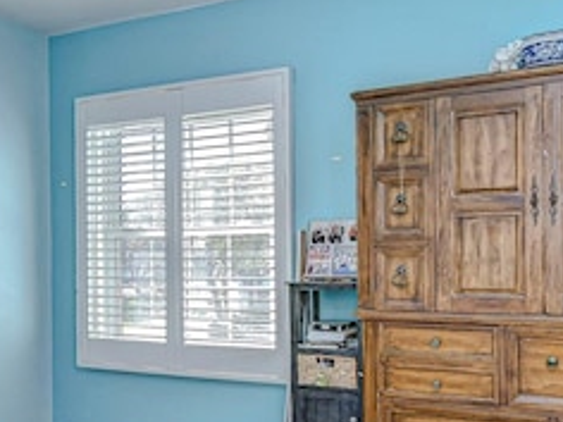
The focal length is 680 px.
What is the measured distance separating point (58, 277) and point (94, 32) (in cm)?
154

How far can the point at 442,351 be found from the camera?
107 inches

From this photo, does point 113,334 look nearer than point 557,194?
No

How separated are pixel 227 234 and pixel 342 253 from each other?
66 cm

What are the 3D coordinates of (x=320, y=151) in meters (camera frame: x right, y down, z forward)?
(0.18, -0.30, 3.57)

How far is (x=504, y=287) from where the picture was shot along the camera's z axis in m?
2.68

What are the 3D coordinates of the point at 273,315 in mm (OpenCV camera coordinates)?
(-61, 558, 3589)

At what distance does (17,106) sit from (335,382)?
95.6 inches

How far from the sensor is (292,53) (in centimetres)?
365

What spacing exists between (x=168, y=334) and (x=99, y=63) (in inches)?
66.9

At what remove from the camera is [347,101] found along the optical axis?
3.53 metres

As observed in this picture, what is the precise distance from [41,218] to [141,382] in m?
1.19

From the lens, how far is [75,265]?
4.09 m

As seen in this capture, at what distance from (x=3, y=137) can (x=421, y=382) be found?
2.64 m

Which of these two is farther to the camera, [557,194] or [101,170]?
[101,170]

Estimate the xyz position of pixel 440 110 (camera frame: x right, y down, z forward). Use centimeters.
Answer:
(61, -39, 280)

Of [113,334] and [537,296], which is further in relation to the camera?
[113,334]

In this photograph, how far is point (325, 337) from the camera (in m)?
3.31

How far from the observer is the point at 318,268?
343 cm

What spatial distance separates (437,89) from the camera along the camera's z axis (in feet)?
9.19

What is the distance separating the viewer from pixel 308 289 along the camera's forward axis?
344cm
